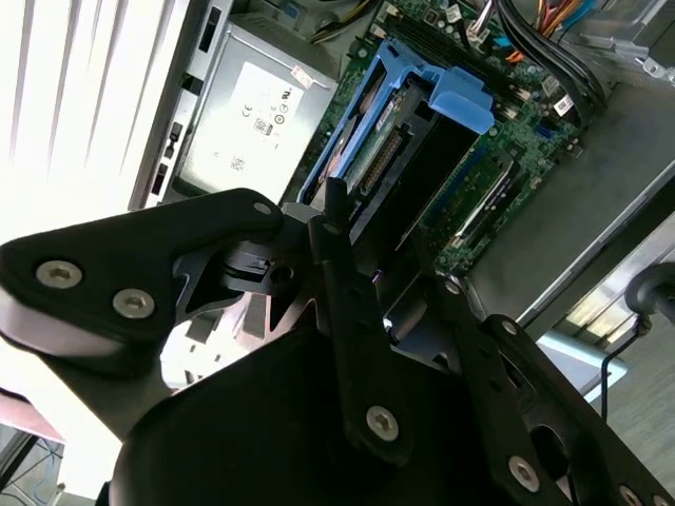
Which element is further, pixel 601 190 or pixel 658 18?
pixel 601 190

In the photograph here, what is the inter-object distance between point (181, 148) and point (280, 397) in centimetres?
26.7

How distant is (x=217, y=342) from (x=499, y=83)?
1.634 feet

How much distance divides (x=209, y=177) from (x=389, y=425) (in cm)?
28.3

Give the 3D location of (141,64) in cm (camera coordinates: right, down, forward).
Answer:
(-19.9, -19.0, 42.1)

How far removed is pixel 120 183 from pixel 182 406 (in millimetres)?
498

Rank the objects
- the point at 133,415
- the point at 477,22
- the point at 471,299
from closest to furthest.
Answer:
the point at 133,415 → the point at 477,22 → the point at 471,299

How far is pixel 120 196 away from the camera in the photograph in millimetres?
499

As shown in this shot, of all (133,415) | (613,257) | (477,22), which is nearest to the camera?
(133,415)

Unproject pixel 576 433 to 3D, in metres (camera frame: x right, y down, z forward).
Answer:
(0.054, 0.041, 0.092)

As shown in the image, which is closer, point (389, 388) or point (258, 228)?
point (389, 388)

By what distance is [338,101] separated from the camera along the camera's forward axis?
41.9 centimetres

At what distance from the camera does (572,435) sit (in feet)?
0.305

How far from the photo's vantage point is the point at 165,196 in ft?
1.038

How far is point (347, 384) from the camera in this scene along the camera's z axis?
0.069 metres

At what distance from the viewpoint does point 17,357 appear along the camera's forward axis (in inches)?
2.56

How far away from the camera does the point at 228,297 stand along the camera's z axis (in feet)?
0.352

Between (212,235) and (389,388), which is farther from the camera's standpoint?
(212,235)

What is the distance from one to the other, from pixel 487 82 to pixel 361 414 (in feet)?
1.348

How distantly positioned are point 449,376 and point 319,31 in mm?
365

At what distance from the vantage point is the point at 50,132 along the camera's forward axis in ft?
1.508

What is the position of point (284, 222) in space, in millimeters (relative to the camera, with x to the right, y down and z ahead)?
(-15, -8, 118)

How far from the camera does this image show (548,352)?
567mm
